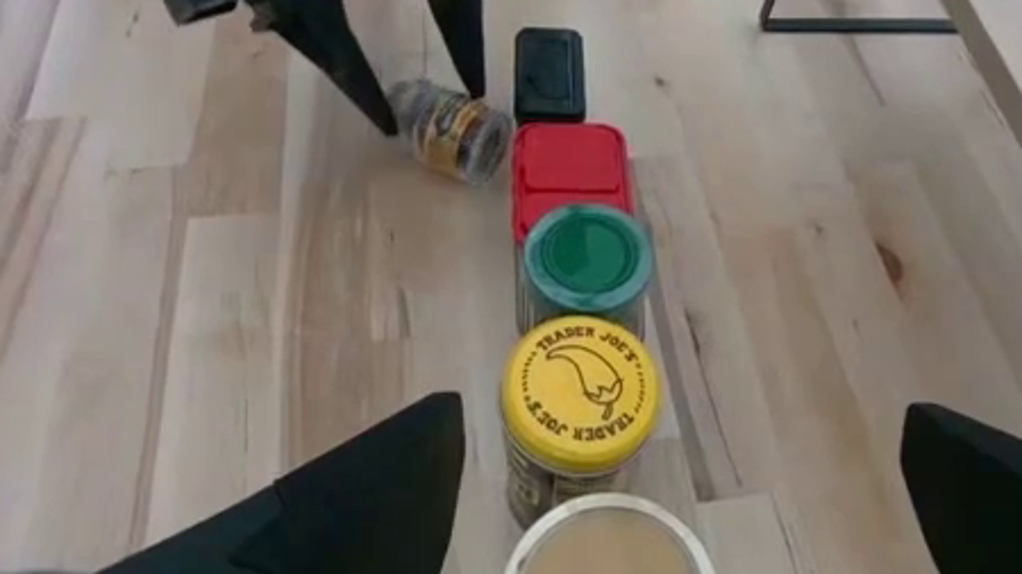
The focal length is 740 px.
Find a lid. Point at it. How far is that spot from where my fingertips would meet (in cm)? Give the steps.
Where the fingertips would meet: pixel (690, 431), depth: about 10.9 cm
Lid: pixel (582, 382), depth: about 22.1 cm
Ahead = object depth - fingertip depth = 22.1 - 10.9 = 11.2 cm
Right of the fingertips: about -2.1 cm
Down from the fingertips: about 0.4 cm
Total distance = sqrt(ahead^2 + right^2 + down^2) = sqrt(11.2^2 + (-2.1)^2 + 0.4^2) = 11.4 cm
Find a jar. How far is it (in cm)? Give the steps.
Pixel: (587, 262)
Opposite edges: (522, 265), (649, 272)
Size in the image = sqrt((649 - 522)^2 + (272 - 265)^2) = 127 px
Real size: about 4.3 cm
Distance from the camera = focal length * real size / size in the image = 740 * 4.3 / 127 = 25.1 cm
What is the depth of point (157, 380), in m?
0.32
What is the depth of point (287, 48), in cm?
43.2
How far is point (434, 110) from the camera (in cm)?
37.1
